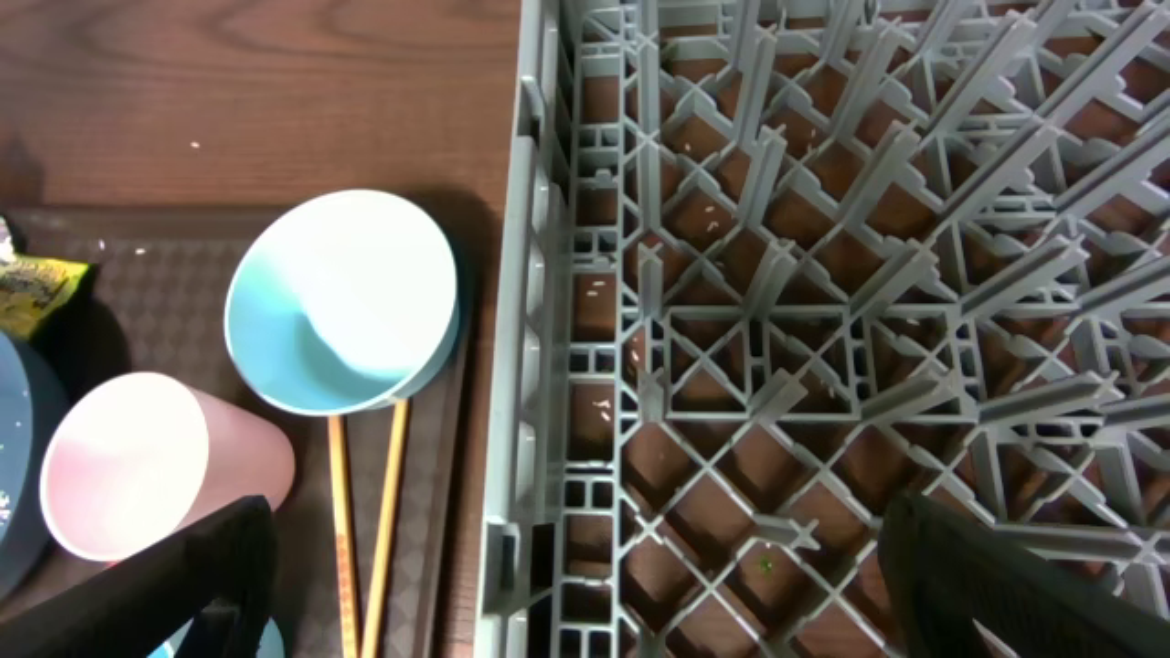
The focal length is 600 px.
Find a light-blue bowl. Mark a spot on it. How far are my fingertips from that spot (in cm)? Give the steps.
Where the fingertips would meet: at (578, 543), depth ≈ 9.5 cm
Light-blue bowl: at (342, 293), depth ≈ 33.8 cm
Forward = object depth − fingertip depth = 33.8 − 9.5 = 24.3 cm
Right of the fingertips ≈ -13.5 cm
Down from the fingertips ≈ -5.3 cm
Distance = √(forward² + right² + down²) = √(24.3² + (-13.5)² + (-5.3)²) = 28.3 cm
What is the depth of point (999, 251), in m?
0.30
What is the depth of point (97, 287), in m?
0.38
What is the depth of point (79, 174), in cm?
40.7
